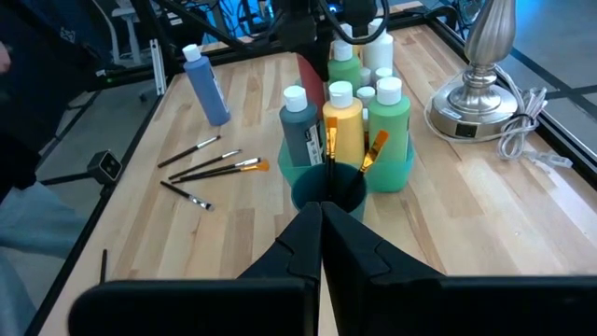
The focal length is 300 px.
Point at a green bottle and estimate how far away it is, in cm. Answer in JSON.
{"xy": [342, 65], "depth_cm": 45.4}
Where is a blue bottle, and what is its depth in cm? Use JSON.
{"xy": [198, 65], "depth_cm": 55.6}
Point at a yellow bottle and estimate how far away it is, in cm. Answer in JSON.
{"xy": [342, 107], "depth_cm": 36.0}
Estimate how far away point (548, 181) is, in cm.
40.1
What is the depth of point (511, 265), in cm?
33.4
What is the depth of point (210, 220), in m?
0.463
